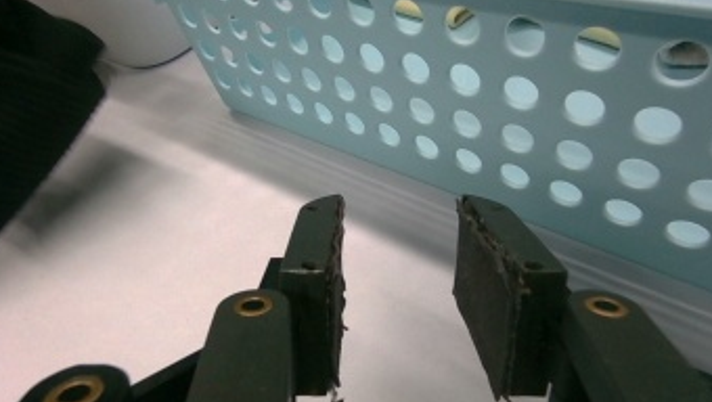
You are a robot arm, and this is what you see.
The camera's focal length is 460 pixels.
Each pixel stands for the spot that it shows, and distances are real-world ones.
d(pixel (673, 158), pixel (589, 271)) = 46mm
viewer distance to pixel (451, 181) = 155mm
pixel (656, 28) depth (from camera) = 80mm
depth reading for pixel (445, 63) = 118mm
depth difference (pixel (589, 271) farther than pixel (648, 82)) = 43mm
pixel (673, 158) depth value = 98mm
pixel (445, 176) range from camera = 155mm
real distance pixel (451, 181) to pixel (648, 82) = 72mm
